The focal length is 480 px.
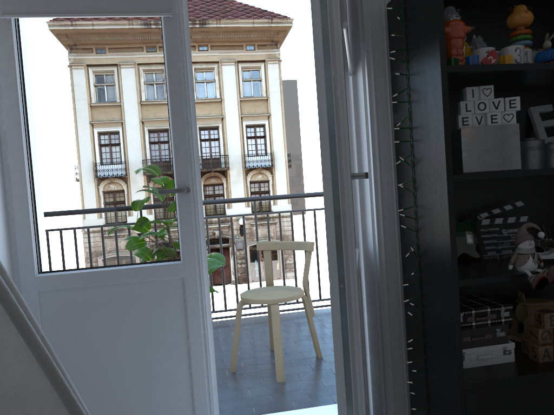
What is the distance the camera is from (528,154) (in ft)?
5.40

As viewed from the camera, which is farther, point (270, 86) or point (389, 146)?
point (270, 86)

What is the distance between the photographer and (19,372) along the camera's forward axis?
914 millimetres

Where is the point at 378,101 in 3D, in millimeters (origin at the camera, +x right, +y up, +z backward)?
(359, 388, -1689)

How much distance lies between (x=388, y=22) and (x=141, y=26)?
34.2 inches

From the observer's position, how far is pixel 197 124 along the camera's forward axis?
2361 centimetres

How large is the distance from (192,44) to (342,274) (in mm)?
24063

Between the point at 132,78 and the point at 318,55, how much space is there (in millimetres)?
768

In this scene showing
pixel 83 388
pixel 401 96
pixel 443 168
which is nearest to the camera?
pixel 443 168

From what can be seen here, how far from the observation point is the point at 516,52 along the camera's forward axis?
4.68 feet

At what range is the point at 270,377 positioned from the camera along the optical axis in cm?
265

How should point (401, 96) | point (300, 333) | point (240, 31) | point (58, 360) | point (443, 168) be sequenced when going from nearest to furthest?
point (58, 360), point (443, 168), point (401, 96), point (300, 333), point (240, 31)

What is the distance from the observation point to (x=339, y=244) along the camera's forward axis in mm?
1269

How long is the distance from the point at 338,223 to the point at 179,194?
704 mm

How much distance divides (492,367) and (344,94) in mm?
961

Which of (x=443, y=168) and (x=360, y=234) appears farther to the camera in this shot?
(x=360, y=234)

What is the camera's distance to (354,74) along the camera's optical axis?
1787 millimetres

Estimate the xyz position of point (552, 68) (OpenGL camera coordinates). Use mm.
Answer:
(801, 416, -1394)

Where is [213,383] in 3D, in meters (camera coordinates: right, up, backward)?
(-0.24, -0.66, -1.83)

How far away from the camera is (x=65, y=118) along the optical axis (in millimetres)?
1678

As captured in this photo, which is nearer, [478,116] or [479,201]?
[478,116]

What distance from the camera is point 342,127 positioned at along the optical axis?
1.25 meters

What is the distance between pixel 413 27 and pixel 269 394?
1837 millimetres
